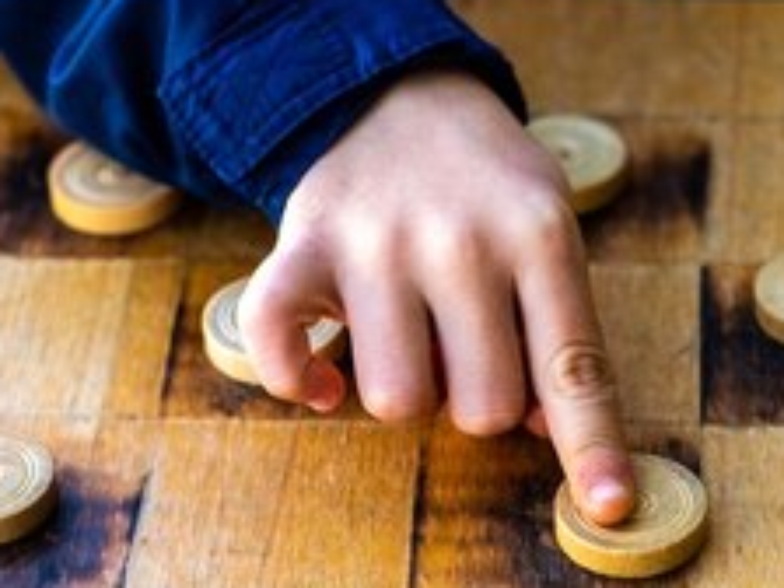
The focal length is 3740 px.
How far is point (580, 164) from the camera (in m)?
0.791
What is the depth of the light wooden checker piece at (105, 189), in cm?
78.9
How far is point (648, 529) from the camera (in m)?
0.695
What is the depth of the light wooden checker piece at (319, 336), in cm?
75.1
